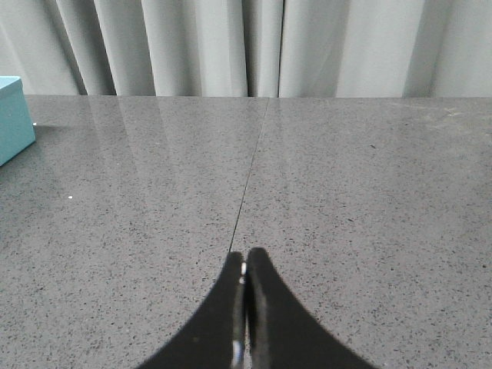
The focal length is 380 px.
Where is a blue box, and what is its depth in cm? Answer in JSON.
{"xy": [18, 136], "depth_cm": 56.5}
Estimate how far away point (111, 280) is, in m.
0.354
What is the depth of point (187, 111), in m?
0.683
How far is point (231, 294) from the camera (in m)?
0.086
